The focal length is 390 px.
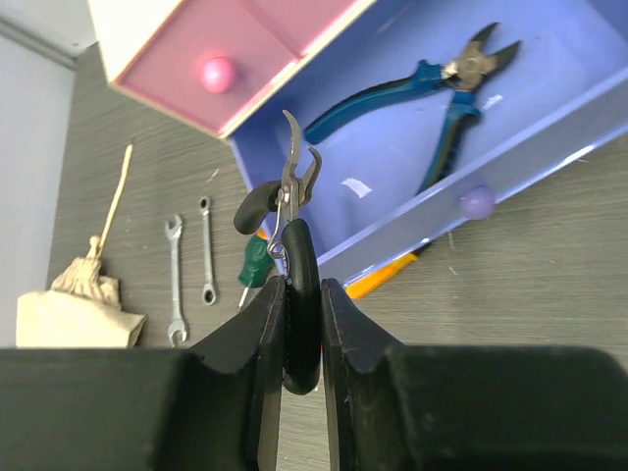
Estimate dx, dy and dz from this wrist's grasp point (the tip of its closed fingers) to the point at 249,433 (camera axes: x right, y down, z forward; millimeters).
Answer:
(-7, 14, -87)

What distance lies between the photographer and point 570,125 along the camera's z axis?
0.556 ft

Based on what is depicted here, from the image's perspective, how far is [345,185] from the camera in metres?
0.292

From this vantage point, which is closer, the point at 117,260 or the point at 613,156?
the point at 613,156

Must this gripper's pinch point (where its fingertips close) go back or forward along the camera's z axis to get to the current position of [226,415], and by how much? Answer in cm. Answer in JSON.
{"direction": "back", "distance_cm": 9.6}

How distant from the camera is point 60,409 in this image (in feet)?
0.101

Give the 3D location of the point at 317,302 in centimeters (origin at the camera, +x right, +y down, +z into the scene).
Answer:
(0.3, 2.1, 12.7)

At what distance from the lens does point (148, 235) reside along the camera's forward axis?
1.826ft

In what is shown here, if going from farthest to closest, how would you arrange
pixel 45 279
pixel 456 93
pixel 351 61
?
pixel 45 279, pixel 351 61, pixel 456 93

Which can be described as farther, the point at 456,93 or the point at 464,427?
the point at 456,93

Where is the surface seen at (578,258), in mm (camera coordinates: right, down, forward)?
(195, 13, 275)

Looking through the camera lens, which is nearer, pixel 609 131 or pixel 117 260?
pixel 609 131

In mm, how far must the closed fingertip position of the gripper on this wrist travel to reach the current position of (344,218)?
146

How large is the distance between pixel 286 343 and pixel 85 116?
77.7 cm

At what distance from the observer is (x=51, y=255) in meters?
0.710

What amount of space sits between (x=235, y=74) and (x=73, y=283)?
51.3 centimetres

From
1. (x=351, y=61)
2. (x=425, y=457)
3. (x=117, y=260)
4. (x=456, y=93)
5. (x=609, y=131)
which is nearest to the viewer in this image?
(x=425, y=457)

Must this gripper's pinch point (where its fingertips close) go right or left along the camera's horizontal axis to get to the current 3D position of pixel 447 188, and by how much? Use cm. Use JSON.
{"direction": "right", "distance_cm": 6.9}

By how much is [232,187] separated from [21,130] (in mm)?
538

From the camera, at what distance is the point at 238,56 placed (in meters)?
0.214

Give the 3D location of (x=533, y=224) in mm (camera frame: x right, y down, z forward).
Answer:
(173, -12, 294)

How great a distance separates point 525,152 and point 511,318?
0.528ft

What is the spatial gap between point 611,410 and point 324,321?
73mm

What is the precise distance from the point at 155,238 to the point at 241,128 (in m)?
0.323

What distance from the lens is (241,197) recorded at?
46.6 cm

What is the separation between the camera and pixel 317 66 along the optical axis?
0.304 meters

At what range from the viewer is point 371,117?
287mm
